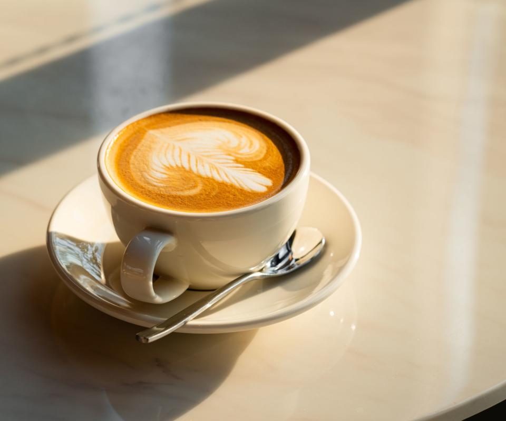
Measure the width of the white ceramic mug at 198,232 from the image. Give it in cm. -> 8.8 cm
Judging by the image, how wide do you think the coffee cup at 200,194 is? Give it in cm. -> 10.0 cm
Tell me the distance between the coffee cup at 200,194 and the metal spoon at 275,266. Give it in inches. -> 2.1 in
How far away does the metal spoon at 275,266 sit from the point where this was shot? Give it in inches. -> 19.0 in
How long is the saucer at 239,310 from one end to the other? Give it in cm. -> 14.7 cm
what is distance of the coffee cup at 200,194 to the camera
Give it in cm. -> 46.3 cm
